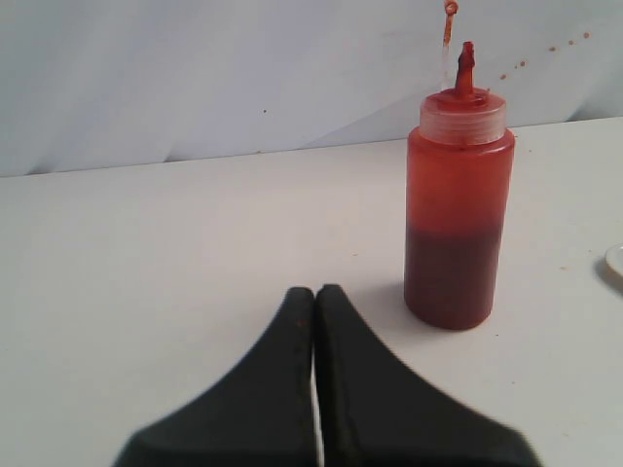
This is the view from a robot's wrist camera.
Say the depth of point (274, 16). Point (274, 16) sits about 61 centimetres away.
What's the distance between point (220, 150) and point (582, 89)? About 55 centimetres.
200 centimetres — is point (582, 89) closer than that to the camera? yes
